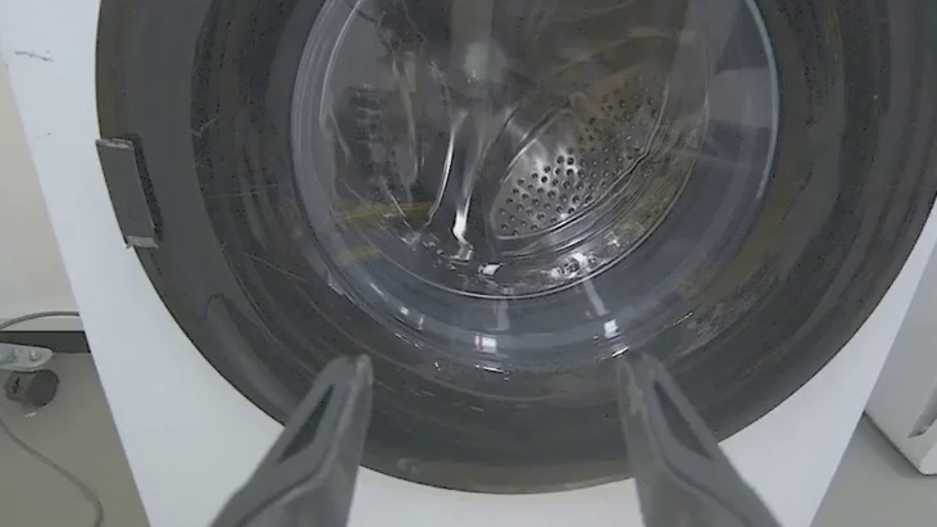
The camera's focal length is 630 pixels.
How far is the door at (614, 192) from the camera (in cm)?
36.8
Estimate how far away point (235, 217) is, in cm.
38.1
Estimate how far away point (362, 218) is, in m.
0.431
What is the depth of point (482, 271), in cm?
47.1
